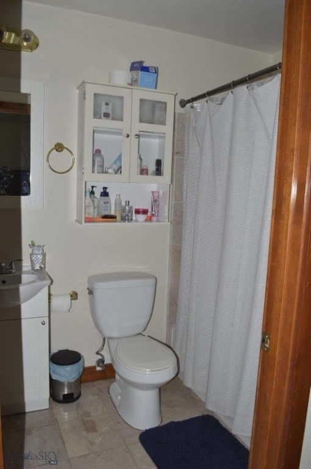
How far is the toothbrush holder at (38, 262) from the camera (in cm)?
226.6
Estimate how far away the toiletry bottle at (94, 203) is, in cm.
233.2
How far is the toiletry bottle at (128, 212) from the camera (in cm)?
245.7
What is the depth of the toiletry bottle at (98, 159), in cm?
223.8
